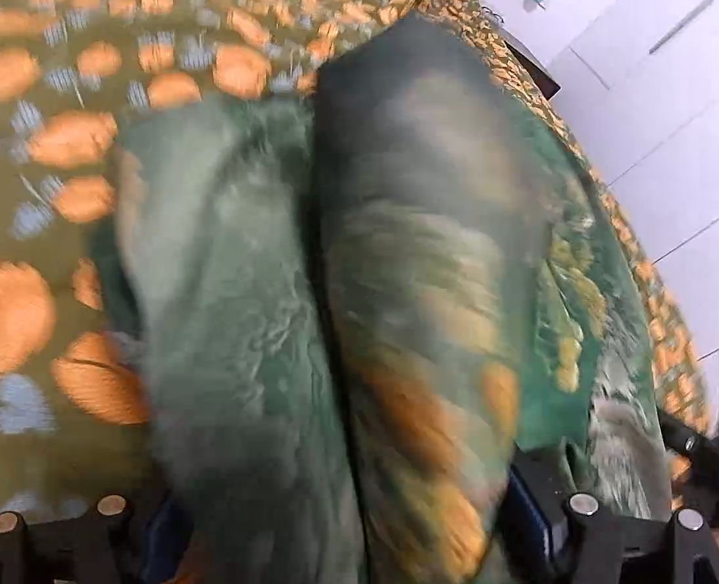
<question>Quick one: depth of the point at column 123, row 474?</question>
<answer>4.0 inches</answer>
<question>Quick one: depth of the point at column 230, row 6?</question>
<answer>11.0 inches</answer>
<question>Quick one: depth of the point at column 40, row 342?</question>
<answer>4.1 inches</answer>
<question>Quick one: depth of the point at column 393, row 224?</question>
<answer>3.1 inches</answer>
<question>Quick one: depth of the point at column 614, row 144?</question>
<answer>55.9 inches</answer>
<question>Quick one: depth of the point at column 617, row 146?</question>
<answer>55.4 inches</answer>
